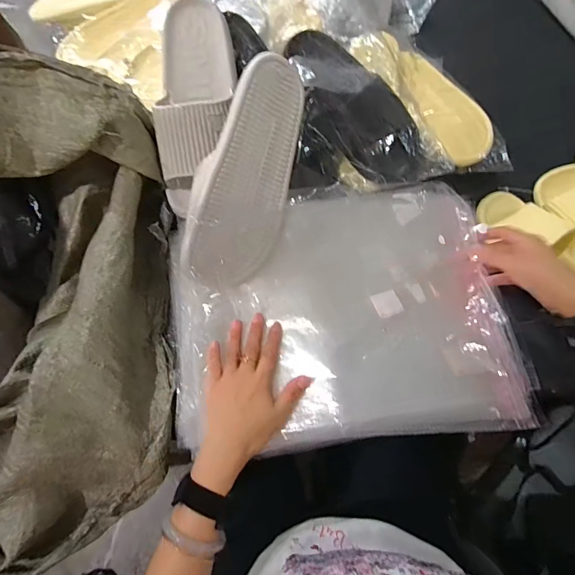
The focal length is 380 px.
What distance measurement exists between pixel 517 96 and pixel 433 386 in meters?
0.76

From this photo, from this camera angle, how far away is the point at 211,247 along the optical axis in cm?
45.3

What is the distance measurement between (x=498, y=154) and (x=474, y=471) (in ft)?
1.90

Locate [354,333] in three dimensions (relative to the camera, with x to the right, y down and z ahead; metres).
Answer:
(0.083, 0.056, 0.468)

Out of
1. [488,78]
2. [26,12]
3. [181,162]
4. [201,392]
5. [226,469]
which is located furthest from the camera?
[488,78]

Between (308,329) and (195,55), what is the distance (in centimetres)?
38.7

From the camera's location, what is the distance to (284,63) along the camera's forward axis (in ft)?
1.53

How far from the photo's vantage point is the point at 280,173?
489 millimetres

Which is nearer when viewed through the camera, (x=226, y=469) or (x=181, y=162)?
(x=226, y=469)

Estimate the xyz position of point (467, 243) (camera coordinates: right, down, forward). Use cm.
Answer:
(23.9, -5.8, 50.4)

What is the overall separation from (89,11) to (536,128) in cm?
91.3

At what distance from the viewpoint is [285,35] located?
24.26 inches

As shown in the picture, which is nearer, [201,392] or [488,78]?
[201,392]

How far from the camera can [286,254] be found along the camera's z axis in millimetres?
507

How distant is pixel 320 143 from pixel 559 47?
2.153ft

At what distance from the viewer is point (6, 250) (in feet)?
1.64

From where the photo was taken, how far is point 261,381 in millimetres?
432

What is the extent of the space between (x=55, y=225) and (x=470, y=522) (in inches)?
34.75

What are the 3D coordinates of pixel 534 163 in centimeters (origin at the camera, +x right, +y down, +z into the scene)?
(55.1, -27.5, 84.6)

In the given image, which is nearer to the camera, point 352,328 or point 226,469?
point 226,469

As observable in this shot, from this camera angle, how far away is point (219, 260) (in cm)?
46.0

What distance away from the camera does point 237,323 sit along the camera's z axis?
1.557ft

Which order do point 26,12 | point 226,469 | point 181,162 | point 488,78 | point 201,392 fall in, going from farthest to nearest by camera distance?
1. point 488,78
2. point 26,12
3. point 181,162
4. point 201,392
5. point 226,469
